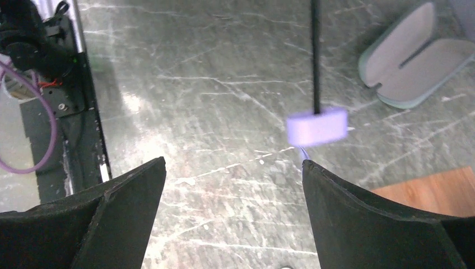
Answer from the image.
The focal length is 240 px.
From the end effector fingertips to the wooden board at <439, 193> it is 0.428 m.
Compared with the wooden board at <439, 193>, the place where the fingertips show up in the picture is higher.
